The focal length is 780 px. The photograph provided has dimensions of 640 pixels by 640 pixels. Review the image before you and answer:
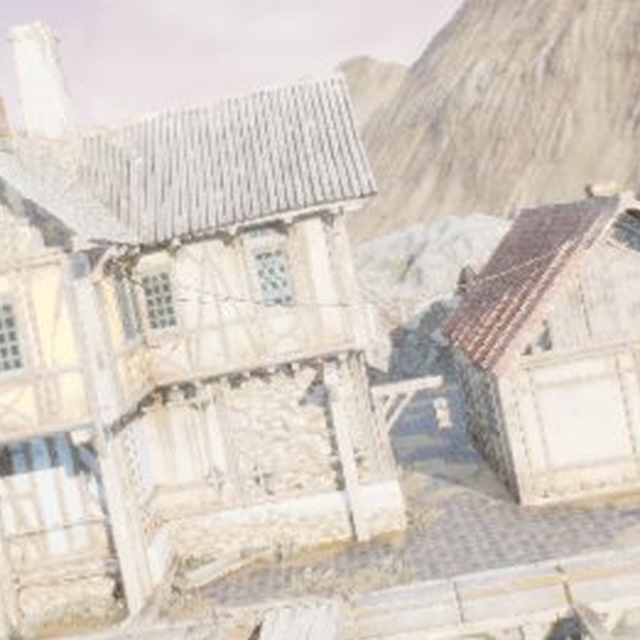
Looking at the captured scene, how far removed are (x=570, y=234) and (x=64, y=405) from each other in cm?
1114

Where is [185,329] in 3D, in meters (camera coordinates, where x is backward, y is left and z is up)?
(-16.38, 2.89, -0.16)

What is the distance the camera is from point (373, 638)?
13.7 metres

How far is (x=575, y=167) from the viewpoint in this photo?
62.2 meters

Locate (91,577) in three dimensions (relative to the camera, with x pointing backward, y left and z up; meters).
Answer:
(-15.89, 4.64, -5.10)

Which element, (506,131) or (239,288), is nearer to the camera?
(239,288)

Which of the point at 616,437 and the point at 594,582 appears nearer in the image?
the point at 594,582

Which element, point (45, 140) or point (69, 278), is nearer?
point (69, 278)

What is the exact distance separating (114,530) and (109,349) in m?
3.58

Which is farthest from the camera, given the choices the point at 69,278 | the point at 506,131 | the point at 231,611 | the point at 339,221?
the point at 506,131

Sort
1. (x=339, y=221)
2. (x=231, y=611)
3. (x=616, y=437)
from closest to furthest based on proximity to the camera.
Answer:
(x=231, y=611) → (x=339, y=221) → (x=616, y=437)

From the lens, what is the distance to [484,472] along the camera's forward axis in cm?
1993

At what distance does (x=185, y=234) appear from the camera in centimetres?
1578

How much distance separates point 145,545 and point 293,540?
320 centimetres

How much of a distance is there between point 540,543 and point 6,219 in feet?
37.3

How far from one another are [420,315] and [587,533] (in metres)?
18.8

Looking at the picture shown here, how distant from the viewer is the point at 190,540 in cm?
1726

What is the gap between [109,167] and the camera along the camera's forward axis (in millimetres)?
17215

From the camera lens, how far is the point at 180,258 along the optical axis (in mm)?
16166

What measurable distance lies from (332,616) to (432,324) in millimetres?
21135

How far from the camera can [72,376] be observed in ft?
43.9

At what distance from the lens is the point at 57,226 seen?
42.9 ft

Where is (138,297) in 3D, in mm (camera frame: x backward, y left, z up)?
(-16305, 3881, 510)
